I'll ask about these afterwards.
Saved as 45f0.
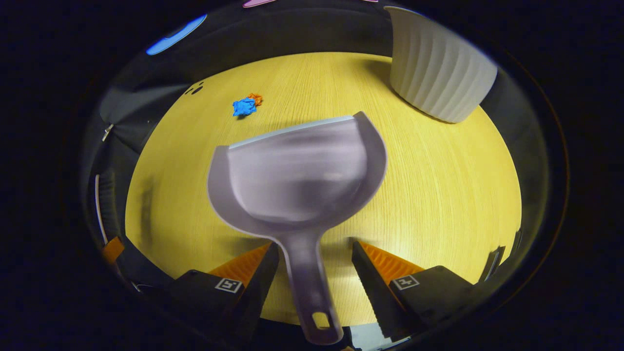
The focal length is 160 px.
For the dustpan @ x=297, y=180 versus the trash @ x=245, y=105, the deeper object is the trash.
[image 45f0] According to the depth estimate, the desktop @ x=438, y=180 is 153 mm from the camera.
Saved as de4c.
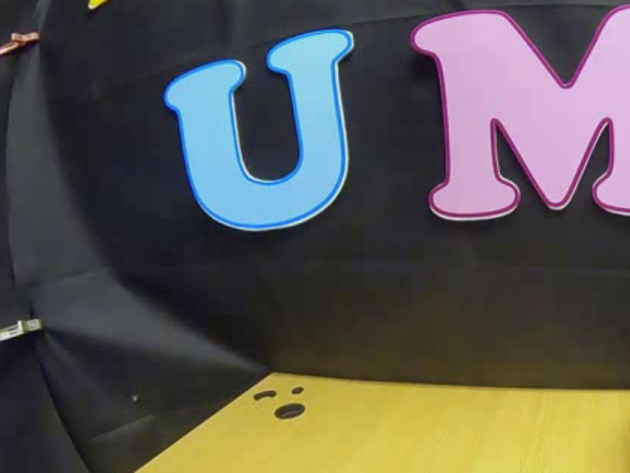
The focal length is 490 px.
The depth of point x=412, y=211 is 644 mm.
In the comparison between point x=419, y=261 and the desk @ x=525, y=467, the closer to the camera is the desk @ x=525, y=467.
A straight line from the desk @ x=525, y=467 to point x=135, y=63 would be 970 mm long.
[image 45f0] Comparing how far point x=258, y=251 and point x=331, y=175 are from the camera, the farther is point x=331, y=175.
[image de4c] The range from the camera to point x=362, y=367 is 783 mm.
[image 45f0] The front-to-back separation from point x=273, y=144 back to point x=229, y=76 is 151 mm.
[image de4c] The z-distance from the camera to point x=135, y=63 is 807 mm.
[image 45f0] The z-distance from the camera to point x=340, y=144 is 179 mm.
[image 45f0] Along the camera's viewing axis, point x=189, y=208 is 179 mm out.
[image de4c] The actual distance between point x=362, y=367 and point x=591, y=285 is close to 414 mm.
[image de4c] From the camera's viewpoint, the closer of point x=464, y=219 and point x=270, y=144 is point x=464, y=219.
